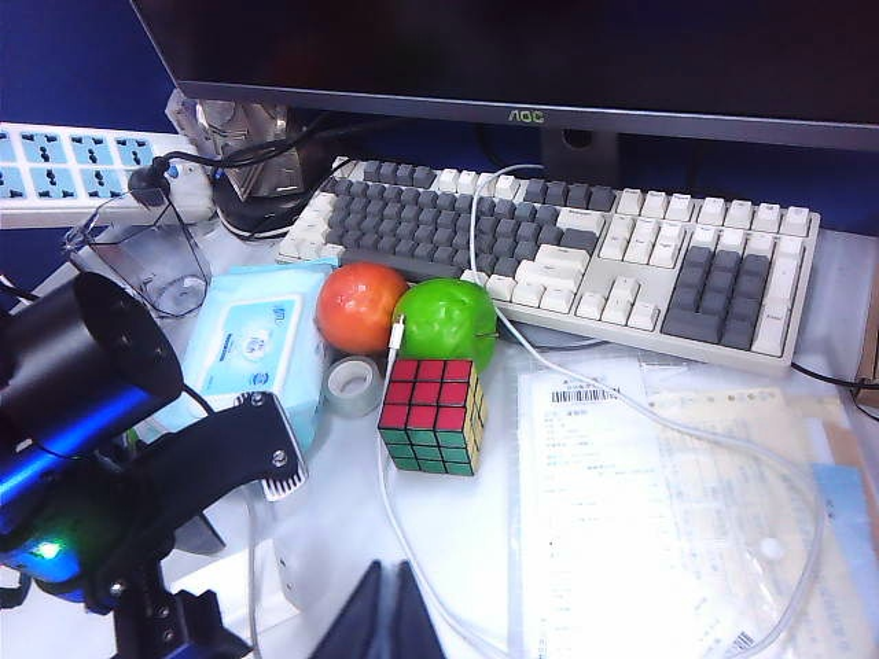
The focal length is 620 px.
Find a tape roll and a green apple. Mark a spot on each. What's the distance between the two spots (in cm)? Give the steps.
Tape roll: pixel (352, 383), depth ≈ 49.7 cm
Green apple: pixel (449, 312), depth ≈ 44.1 cm
Difference across the image ≈ 9.5 cm
Depth difference = 49.7 − 44.1 = 5.6 cm
Total distance = √(difference across the image² + depth difference²) = √(9.5² + 5.6²) = 11.0 cm
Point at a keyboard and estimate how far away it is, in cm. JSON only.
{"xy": [681, 275], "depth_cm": 46.1}
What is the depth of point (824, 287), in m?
0.485
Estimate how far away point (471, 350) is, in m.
0.452
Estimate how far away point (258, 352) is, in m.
0.493
